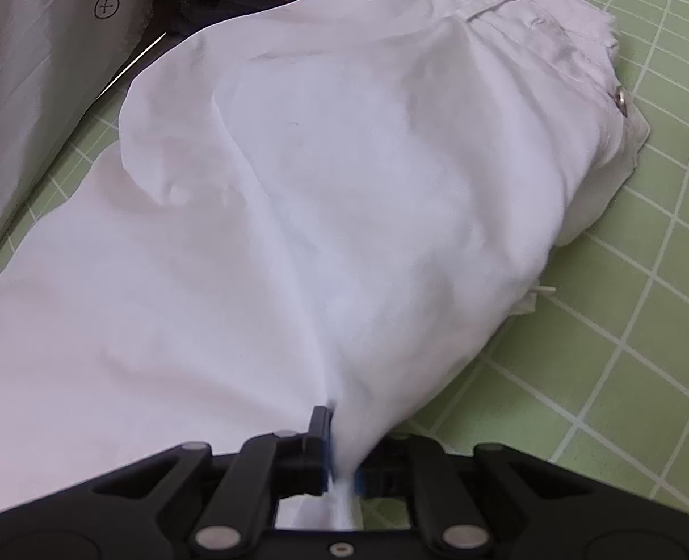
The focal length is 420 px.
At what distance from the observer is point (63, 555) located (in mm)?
40

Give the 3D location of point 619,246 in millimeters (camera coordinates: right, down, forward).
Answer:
(125, -17, 162)

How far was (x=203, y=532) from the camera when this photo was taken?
5.3cm

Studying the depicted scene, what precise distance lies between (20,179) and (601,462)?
0.492 meters

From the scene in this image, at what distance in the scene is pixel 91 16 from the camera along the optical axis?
0.291 m

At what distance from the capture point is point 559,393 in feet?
0.480

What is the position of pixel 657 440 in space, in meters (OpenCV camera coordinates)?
(0.125, 0.061, 0.125)

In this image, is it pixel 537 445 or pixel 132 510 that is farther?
pixel 537 445

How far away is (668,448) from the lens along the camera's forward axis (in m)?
0.121

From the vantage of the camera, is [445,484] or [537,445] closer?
[445,484]

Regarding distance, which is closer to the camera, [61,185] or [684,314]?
[684,314]

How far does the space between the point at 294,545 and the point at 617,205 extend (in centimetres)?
19.7

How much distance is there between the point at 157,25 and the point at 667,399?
1.747 ft

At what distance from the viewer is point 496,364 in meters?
0.159

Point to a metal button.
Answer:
(620, 98)

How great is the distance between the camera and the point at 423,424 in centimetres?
15.8

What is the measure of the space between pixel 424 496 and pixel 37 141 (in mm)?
438

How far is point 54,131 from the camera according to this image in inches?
12.88
